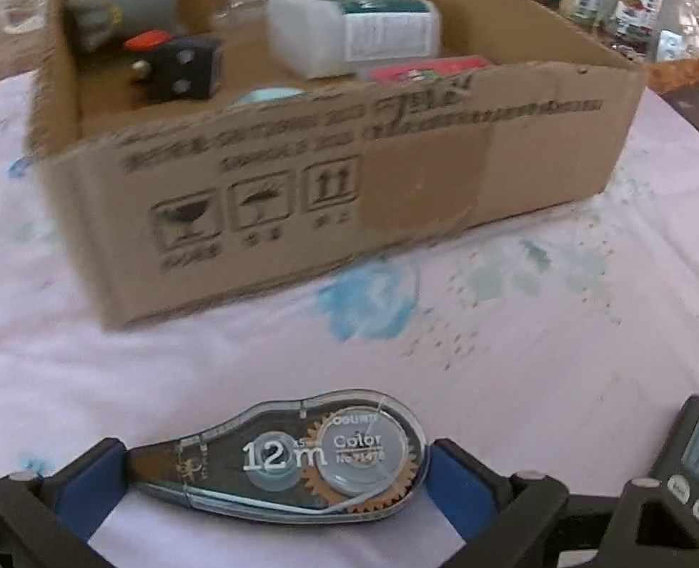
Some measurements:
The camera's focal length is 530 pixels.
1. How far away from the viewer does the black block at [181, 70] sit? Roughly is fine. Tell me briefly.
Looking through the camera, the black block at [181, 70] is about 9 inches away.
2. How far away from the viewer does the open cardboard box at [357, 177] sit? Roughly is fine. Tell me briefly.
Looking through the camera, the open cardboard box at [357, 177] is about 7 inches away.
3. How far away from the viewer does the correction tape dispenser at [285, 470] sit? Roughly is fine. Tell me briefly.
Looking through the camera, the correction tape dispenser at [285, 470] is about 5 inches away.
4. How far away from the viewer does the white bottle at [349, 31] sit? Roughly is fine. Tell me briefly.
Looking through the camera, the white bottle at [349, 31] is about 10 inches away.
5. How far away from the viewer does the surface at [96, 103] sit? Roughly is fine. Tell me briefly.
Looking through the camera, the surface at [96, 103] is about 10 inches away.
